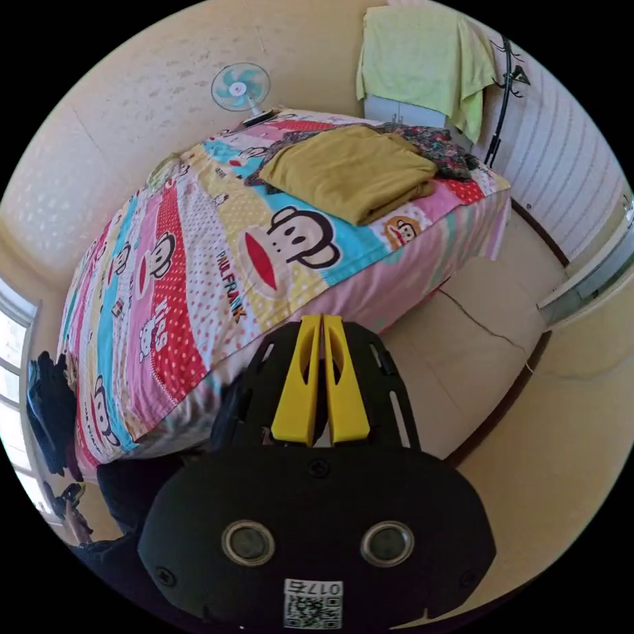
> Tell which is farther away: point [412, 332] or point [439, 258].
point [412, 332]
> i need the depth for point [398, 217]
about 314 mm
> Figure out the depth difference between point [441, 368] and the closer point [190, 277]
about 470 mm
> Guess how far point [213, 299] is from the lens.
about 319 mm
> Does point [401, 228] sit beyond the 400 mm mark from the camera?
nope
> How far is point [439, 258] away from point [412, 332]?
about 629 mm
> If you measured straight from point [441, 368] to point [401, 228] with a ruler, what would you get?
about 828 mm
